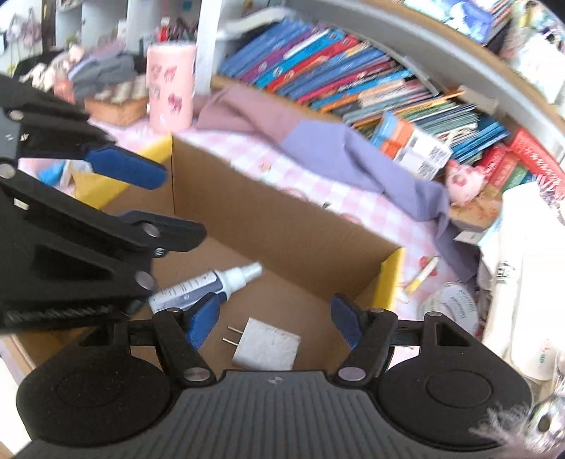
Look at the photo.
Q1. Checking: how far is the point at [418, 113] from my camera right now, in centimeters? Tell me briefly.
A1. The point at [418, 113] has a depth from the camera of 42.2 centimetres.

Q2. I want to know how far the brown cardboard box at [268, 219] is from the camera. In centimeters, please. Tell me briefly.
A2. The brown cardboard box at [268, 219] has a depth from the camera of 23.9 centimetres.

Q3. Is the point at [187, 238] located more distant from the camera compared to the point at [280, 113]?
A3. no

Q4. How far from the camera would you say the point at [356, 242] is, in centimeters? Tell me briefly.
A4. The point at [356, 242] sits 21.0 centimetres from the camera.

